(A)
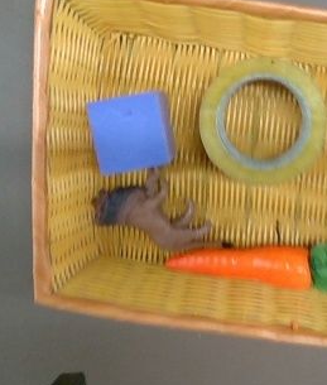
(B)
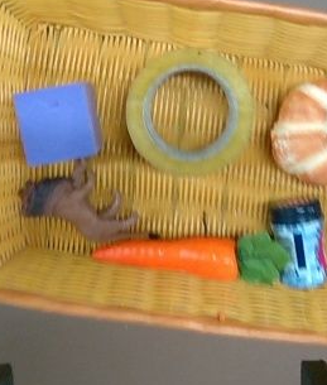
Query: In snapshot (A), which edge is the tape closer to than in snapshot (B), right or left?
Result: right
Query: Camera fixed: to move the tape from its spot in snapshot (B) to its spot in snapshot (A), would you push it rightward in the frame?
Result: yes
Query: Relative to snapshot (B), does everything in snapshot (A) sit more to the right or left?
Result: right
